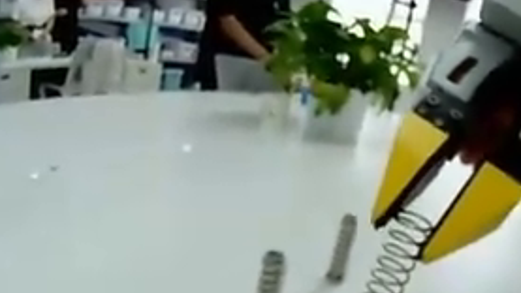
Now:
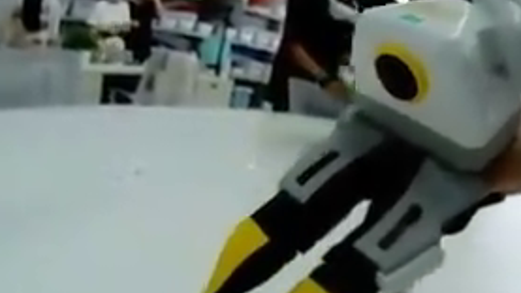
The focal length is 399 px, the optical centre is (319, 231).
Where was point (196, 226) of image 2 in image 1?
[113, 220]
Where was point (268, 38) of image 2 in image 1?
[196, 17]
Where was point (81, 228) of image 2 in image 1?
out of view
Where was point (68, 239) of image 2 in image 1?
out of view
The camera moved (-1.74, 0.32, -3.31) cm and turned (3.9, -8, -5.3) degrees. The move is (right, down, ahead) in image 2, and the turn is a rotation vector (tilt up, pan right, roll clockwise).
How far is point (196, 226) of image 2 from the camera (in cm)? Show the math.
Same point in image 1: (113, 220)
Lens distortion: too large to triangulate
Depth by eye ≈ 40.6 cm
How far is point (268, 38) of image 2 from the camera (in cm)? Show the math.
Same point in image 1: (196, 17)
Lens distortion: too large to triangulate
Depth by eye ≈ 464.0 cm
